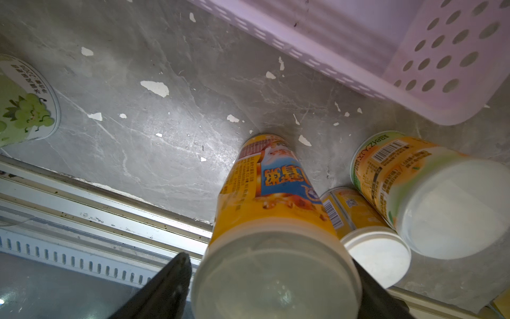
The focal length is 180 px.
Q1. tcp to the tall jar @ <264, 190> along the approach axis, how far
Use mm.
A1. 11

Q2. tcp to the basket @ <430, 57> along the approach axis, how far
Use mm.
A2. 95

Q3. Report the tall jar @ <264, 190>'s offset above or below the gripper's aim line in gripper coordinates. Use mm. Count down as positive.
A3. -35

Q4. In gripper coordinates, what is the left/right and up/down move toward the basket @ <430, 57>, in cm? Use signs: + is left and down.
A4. [-13.1, -9.2]

